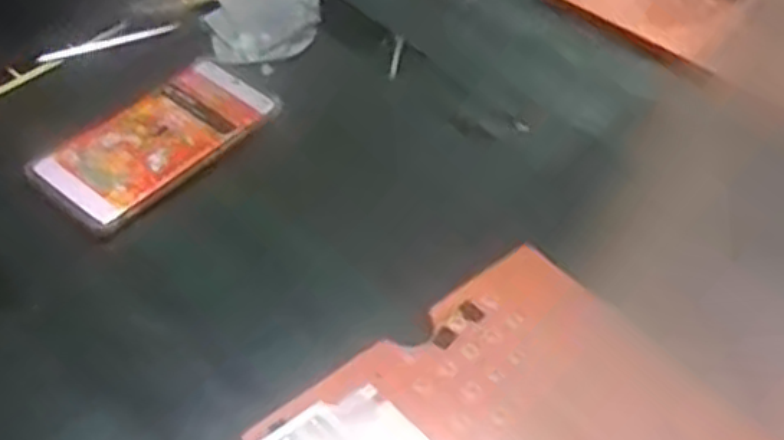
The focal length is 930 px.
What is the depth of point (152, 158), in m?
0.613
